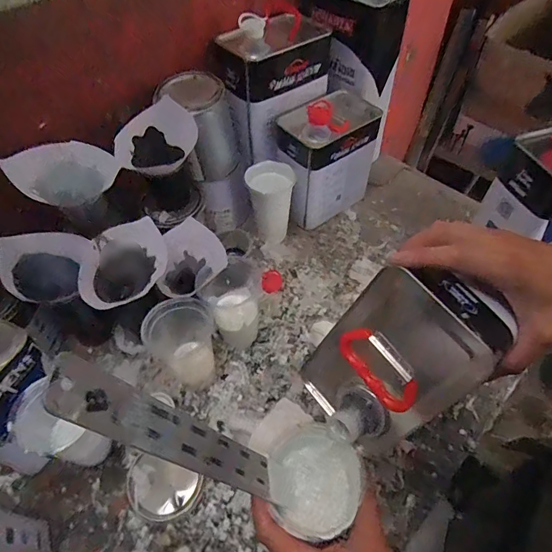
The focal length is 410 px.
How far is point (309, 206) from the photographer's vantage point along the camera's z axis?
768 mm

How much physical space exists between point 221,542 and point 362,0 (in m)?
0.811

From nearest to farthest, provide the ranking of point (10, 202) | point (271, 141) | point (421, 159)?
point (10, 202) → point (271, 141) → point (421, 159)

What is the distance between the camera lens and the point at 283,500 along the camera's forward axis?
0.363 m

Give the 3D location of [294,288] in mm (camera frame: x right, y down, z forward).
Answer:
(32, 21, 713)

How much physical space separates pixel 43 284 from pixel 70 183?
14.3cm

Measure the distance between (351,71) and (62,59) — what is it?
47.7 cm

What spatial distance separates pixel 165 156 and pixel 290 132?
208 mm

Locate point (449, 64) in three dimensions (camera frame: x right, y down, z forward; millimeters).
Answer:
(405, -493, 968)

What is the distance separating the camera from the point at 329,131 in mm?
679

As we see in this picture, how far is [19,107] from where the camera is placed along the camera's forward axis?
1.723 ft

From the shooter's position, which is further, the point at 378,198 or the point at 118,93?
the point at 378,198

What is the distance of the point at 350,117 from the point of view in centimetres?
71.7

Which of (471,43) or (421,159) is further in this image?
(421,159)

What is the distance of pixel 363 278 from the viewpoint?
2.386ft

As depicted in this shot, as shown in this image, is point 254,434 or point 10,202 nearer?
point 254,434

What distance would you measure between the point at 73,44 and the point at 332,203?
0.476 meters

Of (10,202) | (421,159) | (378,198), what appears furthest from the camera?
(421,159)

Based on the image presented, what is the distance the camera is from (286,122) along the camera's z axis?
0.681 metres

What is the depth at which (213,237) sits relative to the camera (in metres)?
0.637

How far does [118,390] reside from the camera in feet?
0.744

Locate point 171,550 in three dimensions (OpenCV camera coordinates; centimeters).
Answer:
(-12.0, 31.6, 47.8)

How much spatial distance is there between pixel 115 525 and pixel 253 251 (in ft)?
1.512
